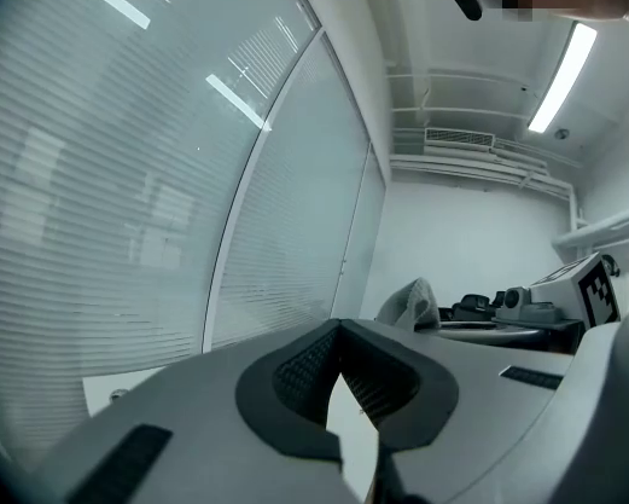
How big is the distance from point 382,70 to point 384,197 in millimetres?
1668

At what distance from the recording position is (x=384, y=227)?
2.43m

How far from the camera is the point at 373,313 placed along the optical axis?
91.91 inches

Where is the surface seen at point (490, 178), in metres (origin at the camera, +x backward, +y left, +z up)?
(-1.637, -2.318, 0.931)

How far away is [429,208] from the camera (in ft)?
7.28

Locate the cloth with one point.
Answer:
(414, 301)

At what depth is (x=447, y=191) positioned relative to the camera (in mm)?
2136

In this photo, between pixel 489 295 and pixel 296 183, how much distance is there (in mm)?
2700

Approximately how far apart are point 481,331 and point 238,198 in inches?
25.38

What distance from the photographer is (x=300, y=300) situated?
105.7cm

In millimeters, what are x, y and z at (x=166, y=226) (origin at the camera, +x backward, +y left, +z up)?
(-411, 389, 57)

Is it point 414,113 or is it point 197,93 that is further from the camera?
point 414,113

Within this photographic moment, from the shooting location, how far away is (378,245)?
2.43m

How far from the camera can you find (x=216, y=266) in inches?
22.04

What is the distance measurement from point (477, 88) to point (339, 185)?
2142mm

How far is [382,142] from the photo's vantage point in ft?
5.74

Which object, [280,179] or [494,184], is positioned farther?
[494,184]

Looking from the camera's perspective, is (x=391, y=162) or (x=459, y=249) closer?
(x=459, y=249)
